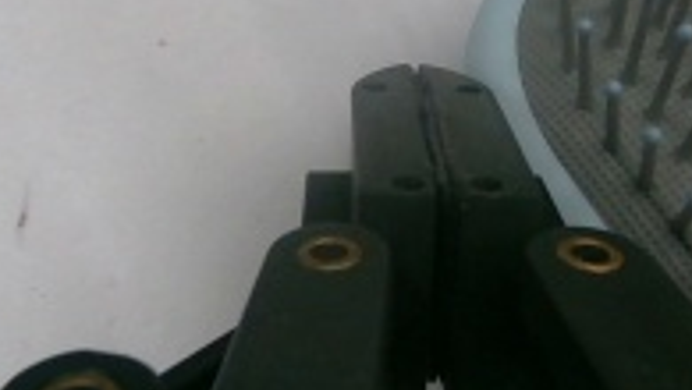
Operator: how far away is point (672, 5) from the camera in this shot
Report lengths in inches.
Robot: Roughly 3.6 in.
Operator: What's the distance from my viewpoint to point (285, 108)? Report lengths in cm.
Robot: Around 11.7 cm.
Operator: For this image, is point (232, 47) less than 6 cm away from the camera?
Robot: no
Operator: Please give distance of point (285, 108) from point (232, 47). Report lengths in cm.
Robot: It's about 1.4 cm.
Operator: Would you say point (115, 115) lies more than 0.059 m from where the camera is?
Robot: yes
